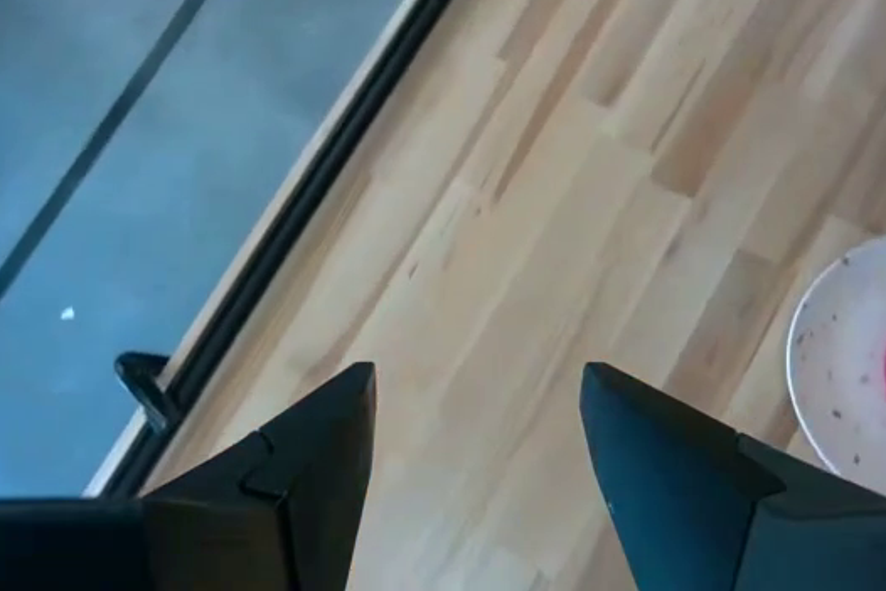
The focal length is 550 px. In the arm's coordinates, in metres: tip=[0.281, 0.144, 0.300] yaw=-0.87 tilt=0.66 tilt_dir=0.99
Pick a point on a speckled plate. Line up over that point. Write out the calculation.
Speckled plate: pixel (880, 283)
Where the gripper would land: (551, 437)
Error right in the picture ≈ 0.237 m
Error up in the picture ≈ 0.103 m
Picture right, in the arm's axes = (cos(yaw), sin(yaw)) = (cos(-0.87), sin(-0.87)) = (0.645, -0.764)
Picture up, in the arm's axes = (-sin(yaw), cos(yaw)) = (0.764, 0.645)
Move = error right * picture right + error up * picture up = 0.237 * (0.645, -0.764) + 0.103 * (0.764, 0.645) = (0.232, -0.115) m
Goal = tip + move = (0.281, 0.144) + (0.232, -0.115) = (0.513, 0.029) m
Distance to move = sqrt(0.232^2 + (-0.115)^2) = 0.259 m
Lined up before the move (within 0.02 m)? 0.259 >= 0.02, so no
